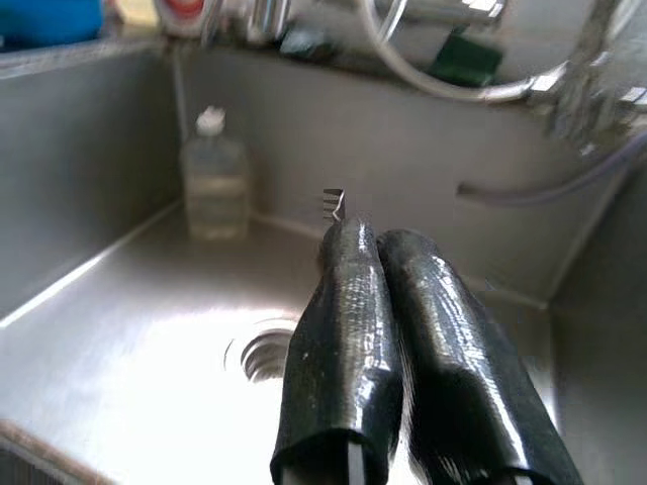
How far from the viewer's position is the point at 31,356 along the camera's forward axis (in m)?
0.38

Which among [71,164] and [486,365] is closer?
[486,365]

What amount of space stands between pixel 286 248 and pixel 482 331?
49.7cm

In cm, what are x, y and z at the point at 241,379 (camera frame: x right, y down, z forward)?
(-8.0, 13.8, 38.6)

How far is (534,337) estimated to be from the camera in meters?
0.45

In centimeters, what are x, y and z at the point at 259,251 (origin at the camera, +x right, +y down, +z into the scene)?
(-8.7, 2.1, 54.6)

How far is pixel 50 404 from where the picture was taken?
0.34 metres

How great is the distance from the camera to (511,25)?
40.0 centimetres

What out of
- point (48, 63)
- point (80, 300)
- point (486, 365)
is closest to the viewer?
point (486, 365)

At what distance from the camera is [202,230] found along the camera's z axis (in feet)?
1.71

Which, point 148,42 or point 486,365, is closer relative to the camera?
point 486,365

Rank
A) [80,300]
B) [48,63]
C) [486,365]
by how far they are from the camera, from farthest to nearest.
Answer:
[80,300] > [48,63] > [486,365]

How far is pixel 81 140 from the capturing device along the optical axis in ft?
1.37

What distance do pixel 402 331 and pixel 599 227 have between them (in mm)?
405

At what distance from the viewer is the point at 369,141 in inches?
17.84

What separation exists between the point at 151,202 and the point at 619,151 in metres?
0.52

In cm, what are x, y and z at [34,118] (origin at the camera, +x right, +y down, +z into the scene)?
(-26.4, -10.6, 36.7)

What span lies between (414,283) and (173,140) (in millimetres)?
533

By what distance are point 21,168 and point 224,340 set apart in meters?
0.25

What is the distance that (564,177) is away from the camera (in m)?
0.39

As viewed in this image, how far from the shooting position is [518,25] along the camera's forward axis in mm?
398

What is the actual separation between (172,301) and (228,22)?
1.076 feet
